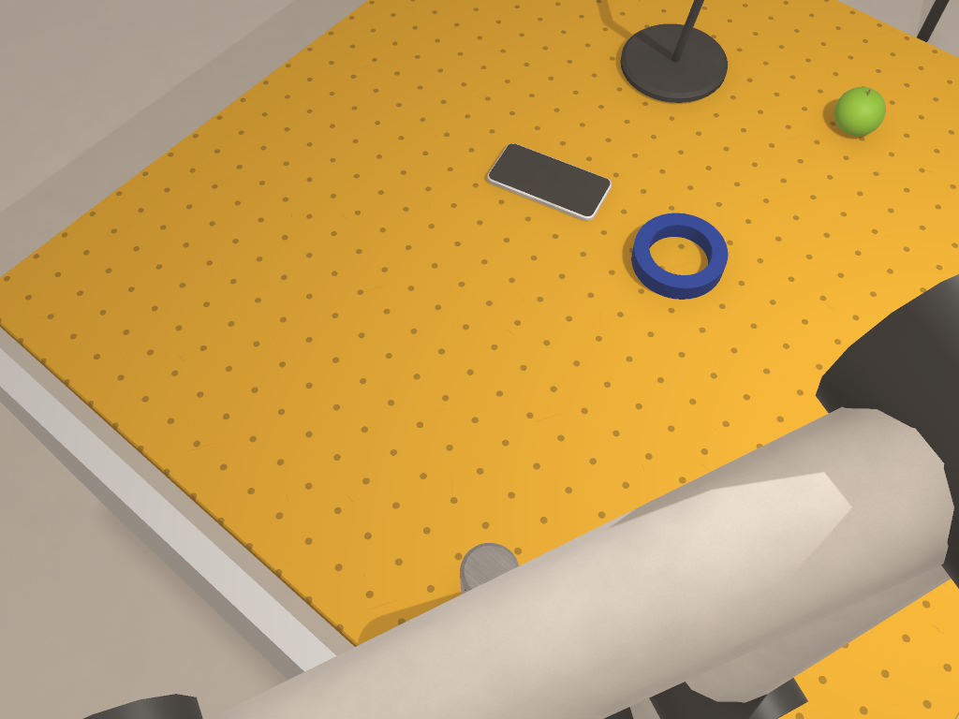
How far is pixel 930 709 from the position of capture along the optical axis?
0.86m

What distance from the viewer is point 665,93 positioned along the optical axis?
124.9 cm

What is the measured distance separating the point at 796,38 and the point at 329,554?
987mm

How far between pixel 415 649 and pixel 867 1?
234.1 cm

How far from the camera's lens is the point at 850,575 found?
0.38 m

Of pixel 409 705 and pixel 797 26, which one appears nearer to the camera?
pixel 409 705

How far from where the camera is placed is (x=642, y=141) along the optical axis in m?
1.23

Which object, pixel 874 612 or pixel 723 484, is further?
pixel 874 612

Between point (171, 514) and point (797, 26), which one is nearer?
point (171, 514)

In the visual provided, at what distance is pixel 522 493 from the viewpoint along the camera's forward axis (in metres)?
0.98

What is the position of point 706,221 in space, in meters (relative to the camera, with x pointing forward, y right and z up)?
(1.128, 0.281, 0.171)

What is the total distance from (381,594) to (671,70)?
2.674ft

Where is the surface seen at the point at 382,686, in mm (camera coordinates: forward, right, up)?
(421, -45, -151)

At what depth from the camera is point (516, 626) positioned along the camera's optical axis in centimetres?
40.9

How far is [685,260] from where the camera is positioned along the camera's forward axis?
1128mm

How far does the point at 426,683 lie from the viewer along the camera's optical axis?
414mm

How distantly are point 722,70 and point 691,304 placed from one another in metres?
0.39

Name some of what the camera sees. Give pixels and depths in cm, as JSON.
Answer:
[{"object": "phone", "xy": [550, 182], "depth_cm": 118.2}]
